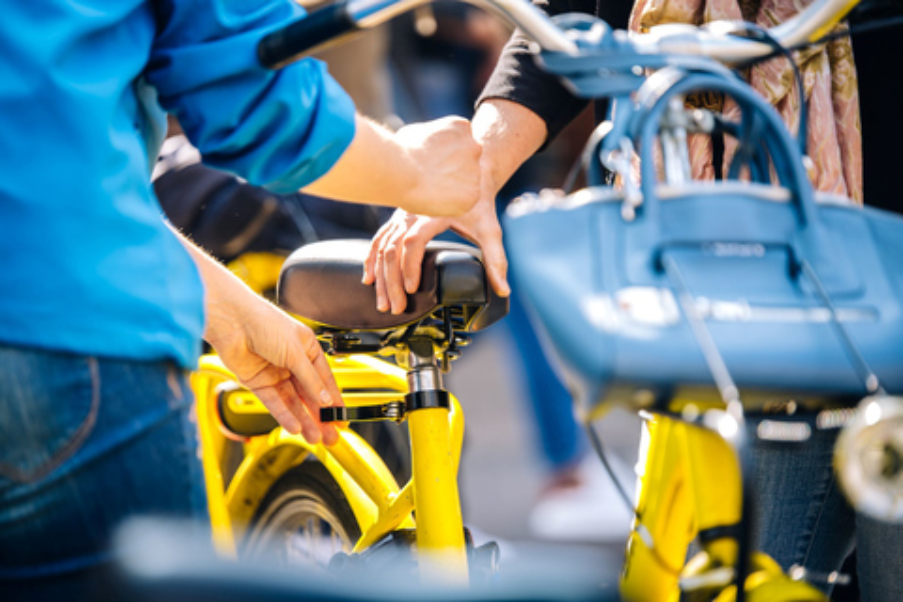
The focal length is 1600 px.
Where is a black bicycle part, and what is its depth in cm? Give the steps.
Location: (354, 301)
Endpoints: (277, 290), (506, 300)
Size in the image = √((506 - 277)² + (300 - 290)²) = 229 px
Actual size ≈ 23.4 cm
Depth = focal length · actual size / size in the image = 1600 · 23.4 / 229 = 163.5 cm
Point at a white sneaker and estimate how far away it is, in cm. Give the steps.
Location: (586, 505)
Endpoints: (531, 531), (634, 480)
Size in the image = √((634 - 531)² + (531 - 480)²) = 115 px
Actual size ≈ 20.5 cm
Depth = focal length · actual size / size in the image = 1600 · 20.5 / 115 = 285.2 cm
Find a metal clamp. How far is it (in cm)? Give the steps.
Location: (388, 409)
Endpoints: (320, 418), (448, 399)
Size in the image = √((448 - 320)² + (418 - 399)²) = 129 px
Actual size ≈ 13.1 cm
Depth = focal length · actual size / size in the image = 1600 · 13.1 / 129 = 162.5 cm
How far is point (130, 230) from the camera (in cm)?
111.4
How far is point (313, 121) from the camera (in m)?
1.198
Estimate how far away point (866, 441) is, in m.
1.064
